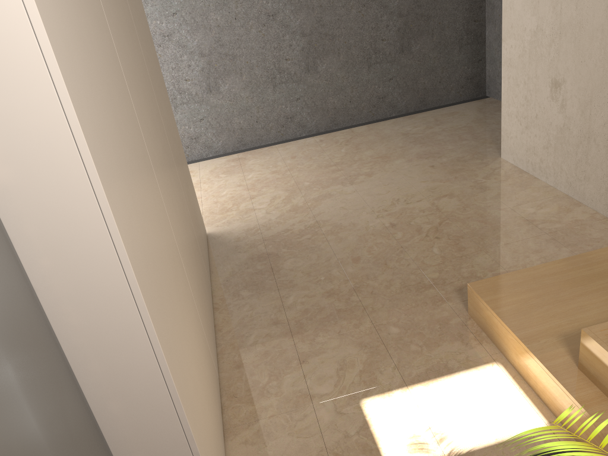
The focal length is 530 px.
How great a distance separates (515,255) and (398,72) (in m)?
3.11

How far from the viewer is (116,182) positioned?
4.24 feet

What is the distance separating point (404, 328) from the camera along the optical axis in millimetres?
2542

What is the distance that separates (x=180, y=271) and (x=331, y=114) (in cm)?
384

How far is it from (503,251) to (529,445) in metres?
1.34

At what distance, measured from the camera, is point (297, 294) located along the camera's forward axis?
2.95 m

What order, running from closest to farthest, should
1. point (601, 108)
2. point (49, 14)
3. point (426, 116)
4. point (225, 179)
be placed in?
point (49, 14) < point (601, 108) < point (225, 179) < point (426, 116)

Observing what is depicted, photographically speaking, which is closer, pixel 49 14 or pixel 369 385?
pixel 49 14

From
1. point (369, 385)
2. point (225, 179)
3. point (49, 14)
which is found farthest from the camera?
point (225, 179)

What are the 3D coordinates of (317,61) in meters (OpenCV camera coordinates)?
(0.13, -1.67, 5.27)

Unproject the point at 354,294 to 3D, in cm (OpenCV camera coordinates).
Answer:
(28, 36, 286)

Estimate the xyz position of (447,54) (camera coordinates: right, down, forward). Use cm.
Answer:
(151, -182, 551)

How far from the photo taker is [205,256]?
325 cm

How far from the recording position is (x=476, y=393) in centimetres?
212

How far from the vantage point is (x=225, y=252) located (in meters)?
3.54

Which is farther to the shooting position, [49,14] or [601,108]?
[601,108]

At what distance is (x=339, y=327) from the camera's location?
2.63 metres

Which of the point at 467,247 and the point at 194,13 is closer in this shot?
the point at 467,247

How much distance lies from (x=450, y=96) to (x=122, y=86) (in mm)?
4662

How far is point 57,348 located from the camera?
1241 mm

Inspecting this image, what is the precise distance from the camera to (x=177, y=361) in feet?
5.00

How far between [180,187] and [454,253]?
1.59 metres

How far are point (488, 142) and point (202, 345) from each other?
3.33 metres
